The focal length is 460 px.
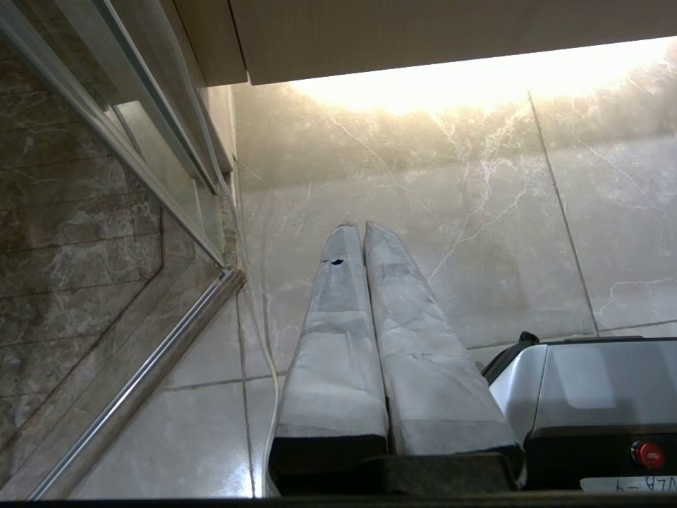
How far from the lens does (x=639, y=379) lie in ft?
1.672

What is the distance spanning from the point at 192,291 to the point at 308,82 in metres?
0.443

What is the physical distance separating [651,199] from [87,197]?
38.35 inches

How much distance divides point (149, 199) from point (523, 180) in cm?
64.5

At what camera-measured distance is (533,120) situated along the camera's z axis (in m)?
0.857

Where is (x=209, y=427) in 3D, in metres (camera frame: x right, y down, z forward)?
(-0.194, 0.256, 0.653)

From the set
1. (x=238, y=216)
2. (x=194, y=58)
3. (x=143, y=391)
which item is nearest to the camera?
(x=194, y=58)

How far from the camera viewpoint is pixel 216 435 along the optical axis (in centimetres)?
65.0

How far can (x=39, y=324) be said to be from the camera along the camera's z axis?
656mm

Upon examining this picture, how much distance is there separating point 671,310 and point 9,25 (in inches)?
36.78

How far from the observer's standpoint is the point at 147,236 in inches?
28.09

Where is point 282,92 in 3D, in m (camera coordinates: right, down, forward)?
(-0.109, -0.297, 0.835)

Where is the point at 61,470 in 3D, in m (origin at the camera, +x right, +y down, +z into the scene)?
(-0.382, 0.297, 0.596)

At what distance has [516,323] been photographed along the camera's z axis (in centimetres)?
74.9

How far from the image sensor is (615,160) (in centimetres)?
84.6

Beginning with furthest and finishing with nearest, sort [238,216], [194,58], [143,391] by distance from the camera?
[238,216] → [143,391] → [194,58]

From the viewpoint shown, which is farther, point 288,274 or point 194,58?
point 288,274

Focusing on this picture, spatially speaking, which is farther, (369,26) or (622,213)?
(622,213)

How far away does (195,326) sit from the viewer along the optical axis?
0.671 meters

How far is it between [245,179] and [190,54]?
0.892 feet

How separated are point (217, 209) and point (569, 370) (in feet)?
1.745

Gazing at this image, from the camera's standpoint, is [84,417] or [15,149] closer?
[84,417]

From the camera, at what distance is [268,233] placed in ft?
2.468
